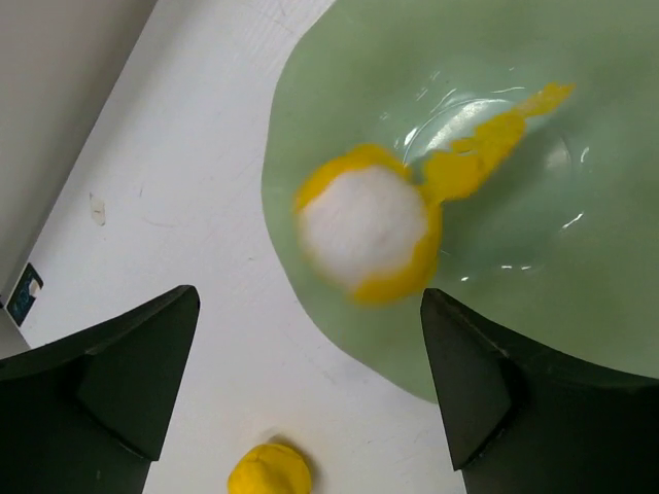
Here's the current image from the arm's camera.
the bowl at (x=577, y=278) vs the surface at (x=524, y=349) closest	The surface at (x=524, y=349).
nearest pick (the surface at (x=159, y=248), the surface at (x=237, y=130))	The surface at (x=237, y=130).
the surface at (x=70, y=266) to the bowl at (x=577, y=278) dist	18.3 inches.
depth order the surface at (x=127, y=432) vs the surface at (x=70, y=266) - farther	The surface at (x=70, y=266).
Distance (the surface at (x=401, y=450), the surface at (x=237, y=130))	10.6 inches.
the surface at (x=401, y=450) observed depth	11.9 inches.
